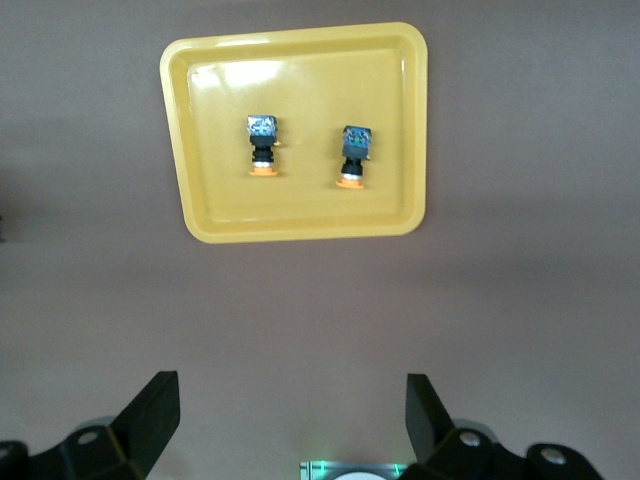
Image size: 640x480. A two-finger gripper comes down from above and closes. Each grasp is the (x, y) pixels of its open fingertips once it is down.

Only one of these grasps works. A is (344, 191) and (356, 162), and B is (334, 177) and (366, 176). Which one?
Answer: B

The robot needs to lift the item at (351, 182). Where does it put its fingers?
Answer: [[335, 154], [376, 158]]

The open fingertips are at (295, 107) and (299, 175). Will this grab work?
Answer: No

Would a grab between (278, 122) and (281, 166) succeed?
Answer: No

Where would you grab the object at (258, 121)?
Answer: [[246, 146], [288, 144]]

